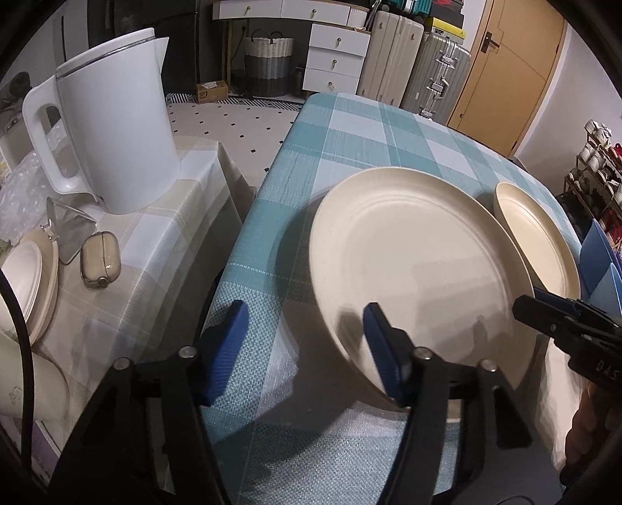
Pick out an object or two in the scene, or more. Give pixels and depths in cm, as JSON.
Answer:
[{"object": "small case", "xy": [99, 260], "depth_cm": 21.0}, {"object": "white kettle", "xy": [112, 128], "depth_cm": 20.1}, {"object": "blue checked tablecloth", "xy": [350, 136], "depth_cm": 30.2}]

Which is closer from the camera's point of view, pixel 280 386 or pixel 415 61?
pixel 280 386

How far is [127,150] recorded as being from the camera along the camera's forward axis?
236 millimetres

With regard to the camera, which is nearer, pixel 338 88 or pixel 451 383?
pixel 451 383

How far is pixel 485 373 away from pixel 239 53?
2.305 metres

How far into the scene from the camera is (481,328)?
14.9 centimetres

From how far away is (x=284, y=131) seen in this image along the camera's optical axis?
129.6 centimetres

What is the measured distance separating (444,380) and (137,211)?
1.299 ft

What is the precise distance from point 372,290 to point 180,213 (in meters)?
0.287

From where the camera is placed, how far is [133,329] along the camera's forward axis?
227 mm

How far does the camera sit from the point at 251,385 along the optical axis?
0.117 m

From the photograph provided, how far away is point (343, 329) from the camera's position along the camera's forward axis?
0.131 meters

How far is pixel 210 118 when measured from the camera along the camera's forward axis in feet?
4.412

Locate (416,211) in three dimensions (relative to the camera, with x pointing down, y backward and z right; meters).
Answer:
(-0.031, -0.215, 0.111)

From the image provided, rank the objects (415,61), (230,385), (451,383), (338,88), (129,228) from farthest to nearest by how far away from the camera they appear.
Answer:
(338,88)
(415,61)
(129,228)
(230,385)
(451,383)

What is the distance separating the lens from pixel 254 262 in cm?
16.6

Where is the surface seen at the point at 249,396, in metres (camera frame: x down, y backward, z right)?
(0.087, -0.113, -0.031)

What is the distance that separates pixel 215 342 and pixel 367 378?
0.248 feet
